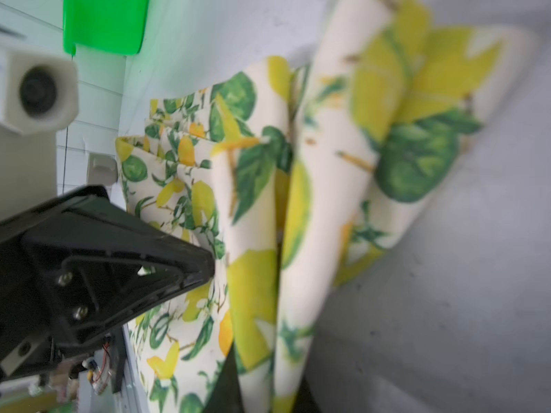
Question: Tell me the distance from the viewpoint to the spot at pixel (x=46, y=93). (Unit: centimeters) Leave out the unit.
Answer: 9.6

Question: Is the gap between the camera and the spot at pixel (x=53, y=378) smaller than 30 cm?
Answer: no

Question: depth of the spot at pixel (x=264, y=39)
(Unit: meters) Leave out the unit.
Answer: 0.116

